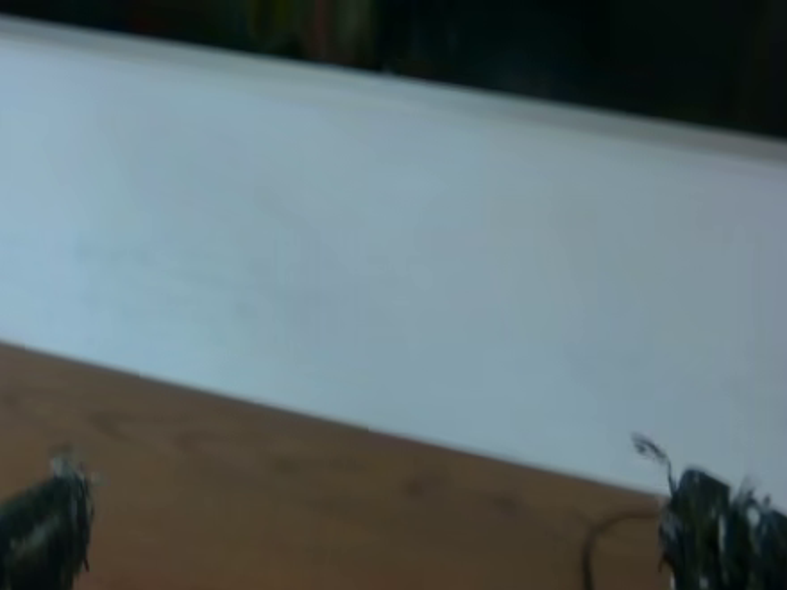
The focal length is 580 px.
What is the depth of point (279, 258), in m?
0.630
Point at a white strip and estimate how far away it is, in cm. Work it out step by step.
Pixel: (517, 279)
Endpoints: (342, 418), (400, 83)
Span in pixels = √((400 - 342)² + (418 - 83)²) = 340 px
Real span ≈ 37.0 cm
Distance = focal length · real span / span in pixels = 580 · 37.0 / 340 = 63.1 cm
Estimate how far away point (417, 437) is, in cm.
67.1
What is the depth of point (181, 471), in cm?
55.0
